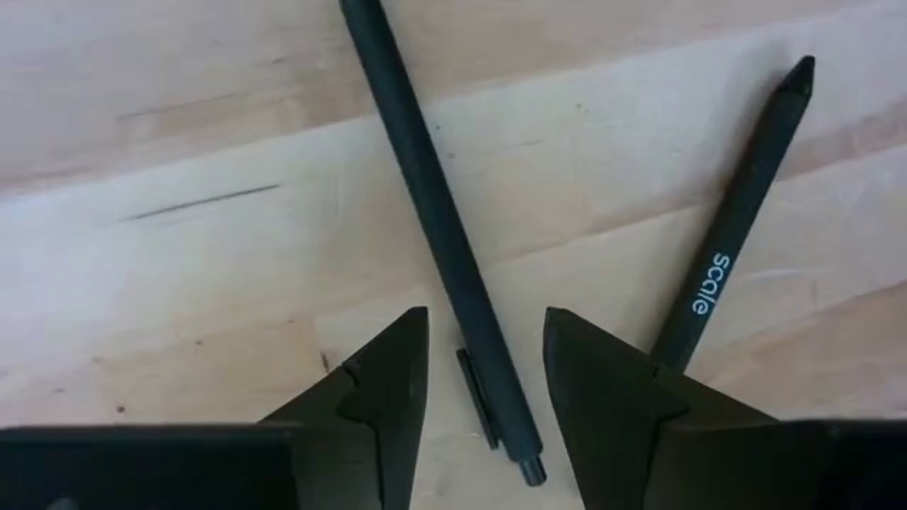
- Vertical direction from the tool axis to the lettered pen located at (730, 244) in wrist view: Up
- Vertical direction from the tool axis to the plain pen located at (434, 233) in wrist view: Up
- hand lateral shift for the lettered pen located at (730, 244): Right by 6.9 centimetres
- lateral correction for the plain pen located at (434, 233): Left by 1.5 centimetres
